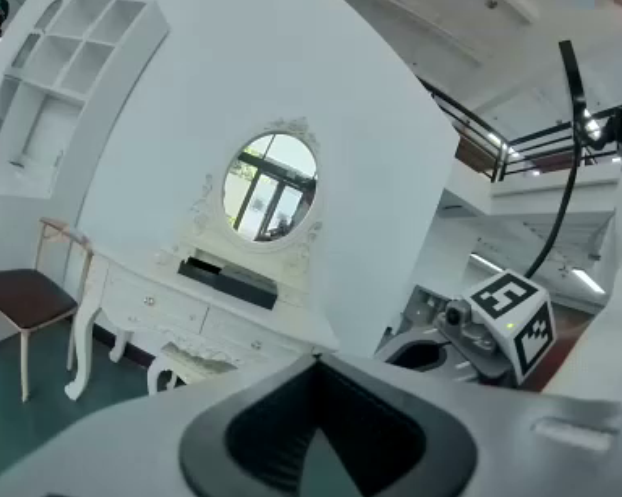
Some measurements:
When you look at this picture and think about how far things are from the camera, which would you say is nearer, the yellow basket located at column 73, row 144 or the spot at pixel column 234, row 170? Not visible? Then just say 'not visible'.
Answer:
not visible
Tell me the distance between the spot at pixel column 340, row 156 and the dresser located at column 166, row 306. A rough figure will do. Not visible? Then just say 'not visible'.
Answer:
~1.1 metres
Between the spot at pixel column 290, row 94 and the spot at pixel column 91, row 322, how far is it? A rough figure will do.
Answer:
~1.4 metres
